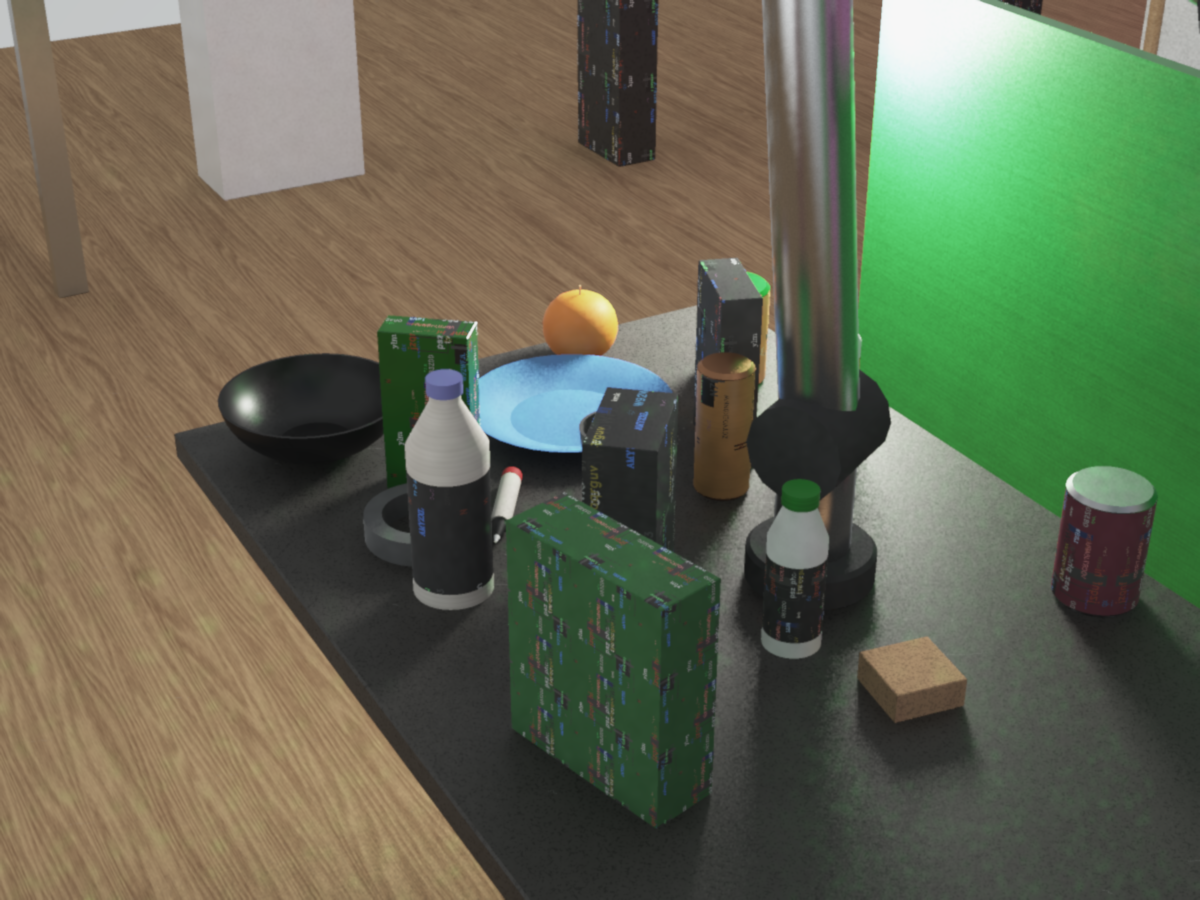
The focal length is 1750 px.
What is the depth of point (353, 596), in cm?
150.9
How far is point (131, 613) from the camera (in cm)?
285.4
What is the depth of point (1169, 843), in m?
1.239
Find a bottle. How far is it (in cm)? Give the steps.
Position in the image: (795, 574)
Edges: (765, 566), (826, 570)
Size in pixels = sqrt((826 - 765)**2 + (570 - 566)**2) = 61 px
Actual size ~ 4.9 cm
Depth = focal length * actual size / size in pixels = 1750 * 4.9 / 61 = 140.6 cm
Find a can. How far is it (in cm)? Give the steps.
Position in the image: (1103, 541)
Edges: (1091, 615), (1116, 467)
Size in pixels = sqrt((1116 - 1091)**2 + (615 - 467)**2) = 150 px
Actual size ~ 12.6 cm
Depth = focal length * actual size / size in pixels = 1750 * 12.6 / 150 = 147.0 cm
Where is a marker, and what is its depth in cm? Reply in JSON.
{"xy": [505, 500], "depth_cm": 161.3}
